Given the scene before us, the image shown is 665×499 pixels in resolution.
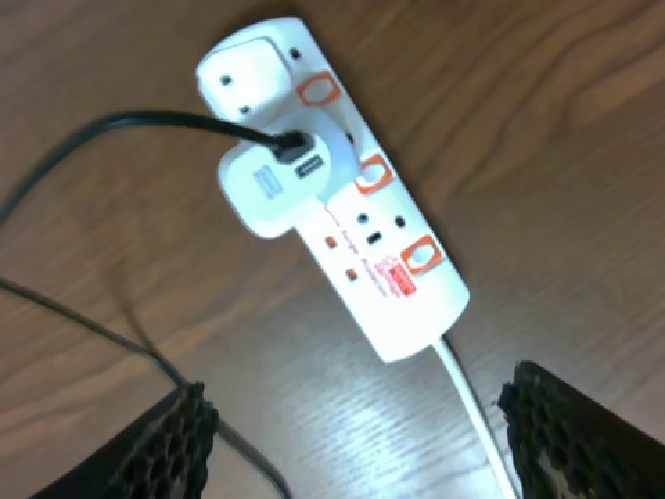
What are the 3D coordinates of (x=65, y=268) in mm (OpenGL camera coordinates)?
(-181, -13, -307)

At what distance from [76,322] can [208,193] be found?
0.133 metres

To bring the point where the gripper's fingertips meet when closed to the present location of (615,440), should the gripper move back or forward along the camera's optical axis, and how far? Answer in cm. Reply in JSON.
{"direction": "back", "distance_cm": 3.3}

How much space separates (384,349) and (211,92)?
0.178 m

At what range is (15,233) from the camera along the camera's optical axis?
0.307 metres

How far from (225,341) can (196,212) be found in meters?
0.088

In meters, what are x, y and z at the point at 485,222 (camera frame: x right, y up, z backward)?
(0.094, 0.016, -0.272)

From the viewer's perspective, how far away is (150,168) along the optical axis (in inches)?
11.36

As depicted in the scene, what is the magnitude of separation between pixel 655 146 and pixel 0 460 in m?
0.495

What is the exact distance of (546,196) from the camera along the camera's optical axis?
0.870ft

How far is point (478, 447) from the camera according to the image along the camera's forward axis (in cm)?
29.5

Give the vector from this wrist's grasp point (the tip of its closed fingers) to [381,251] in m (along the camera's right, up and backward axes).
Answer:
(0.026, 0.033, -0.162)

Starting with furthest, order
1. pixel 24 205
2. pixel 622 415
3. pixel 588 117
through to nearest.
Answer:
pixel 24 205
pixel 622 415
pixel 588 117

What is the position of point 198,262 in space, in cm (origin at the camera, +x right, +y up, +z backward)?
(-8.7, -0.9, -29.6)

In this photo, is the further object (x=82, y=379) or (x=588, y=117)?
(x=82, y=379)

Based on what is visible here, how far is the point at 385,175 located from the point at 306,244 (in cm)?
6.1

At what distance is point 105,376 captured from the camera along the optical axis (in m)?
0.318

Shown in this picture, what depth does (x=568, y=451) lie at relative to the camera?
6.7 cm

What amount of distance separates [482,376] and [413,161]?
144 millimetres

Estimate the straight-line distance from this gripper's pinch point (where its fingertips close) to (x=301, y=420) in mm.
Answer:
228

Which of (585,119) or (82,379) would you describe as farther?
(82,379)

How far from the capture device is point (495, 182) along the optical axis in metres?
0.268

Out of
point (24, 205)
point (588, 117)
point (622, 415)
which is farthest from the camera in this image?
point (24, 205)

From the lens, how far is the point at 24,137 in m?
0.295

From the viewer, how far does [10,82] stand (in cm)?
29.0

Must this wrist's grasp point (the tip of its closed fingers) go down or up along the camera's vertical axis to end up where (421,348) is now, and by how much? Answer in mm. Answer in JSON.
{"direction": "down", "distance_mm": 23}

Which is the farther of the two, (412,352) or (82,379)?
(82,379)
